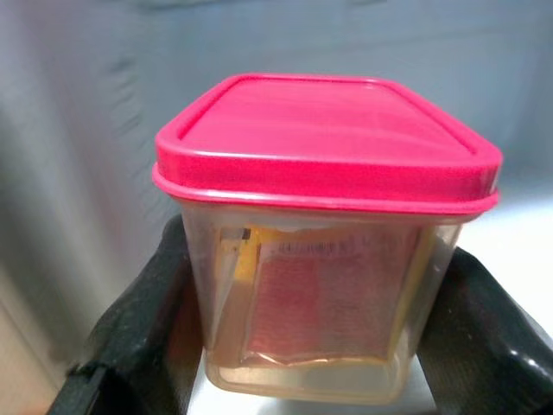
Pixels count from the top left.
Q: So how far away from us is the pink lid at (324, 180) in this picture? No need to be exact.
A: approx. 6 cm
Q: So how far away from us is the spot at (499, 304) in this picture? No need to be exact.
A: approx. 6 cm
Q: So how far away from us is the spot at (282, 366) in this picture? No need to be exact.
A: approx. 9 cm
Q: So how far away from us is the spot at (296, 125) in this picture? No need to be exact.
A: approx. 7 cm
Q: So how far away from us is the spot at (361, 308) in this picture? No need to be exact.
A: approx. 8 cm
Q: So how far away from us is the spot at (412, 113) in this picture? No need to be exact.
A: approx. 9 cm
